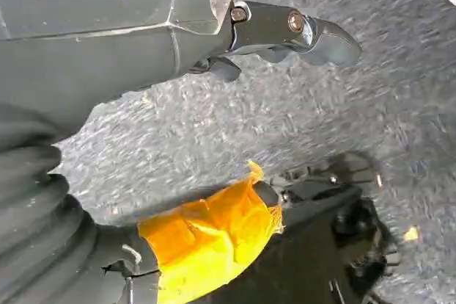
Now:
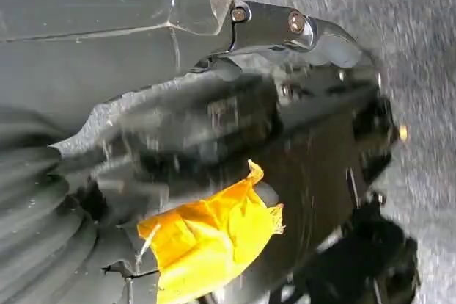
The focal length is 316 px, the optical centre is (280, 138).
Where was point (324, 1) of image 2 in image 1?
[316, 111]
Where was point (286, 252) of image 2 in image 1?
out of view
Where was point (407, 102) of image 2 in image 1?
[411, 200]
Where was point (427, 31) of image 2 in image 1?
[416, 130]
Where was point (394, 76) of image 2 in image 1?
[393, 174]
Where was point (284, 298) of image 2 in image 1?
out of view
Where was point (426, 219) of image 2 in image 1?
out of view
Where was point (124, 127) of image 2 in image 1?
hidden
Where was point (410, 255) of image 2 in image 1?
out of view
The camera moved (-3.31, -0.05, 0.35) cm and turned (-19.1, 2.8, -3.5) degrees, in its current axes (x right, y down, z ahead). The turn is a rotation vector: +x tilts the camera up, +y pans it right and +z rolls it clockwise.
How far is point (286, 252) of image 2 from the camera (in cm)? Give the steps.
In image 1: out of view, so can't triangulate
Estimated depth ≈ 21.3 cm
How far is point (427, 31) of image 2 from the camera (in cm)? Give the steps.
In image 1: (416, 130)
Lens distortion: small
With the camera's turn undone = (416, 130) rotated by (19.1, -2.8, 3.5) degrees = (409, 29)
Parallax in x = 409 - 427 = -18 px
Pixels from centre = 409 - 280 = 129 px
Depth = (focal length * move right - pixels from centre * move ahead) / parallax = (316 * (-3.31) - 129 * 0.35) / (-18) = (-1045.96 - 45.15) / (-18) = -1091.11 / (-18) = 60.6 cm
